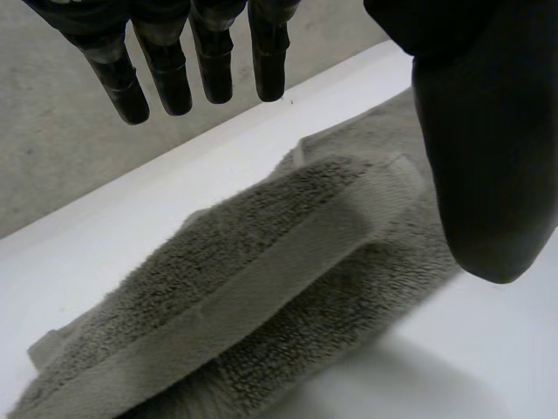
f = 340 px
<question>Give the depth of the spot at pixel (13, 222) relative to the camera. Report lengths in inches. Answer in JSON.</question>
<answer>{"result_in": 21.6}</answer>
<question>how far is the spot at pixel (98, 164) from the spot at pixel (13, 222) in real life
Report lengths in inches. Answer in JSON.</question>
<answer>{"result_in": 6.2}</answer>
<question>Along the viewing direction, how far away is the spot at pixel (29, 242) in inches? Answer in JSON.</question>
<answer>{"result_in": 18.9}</answer>
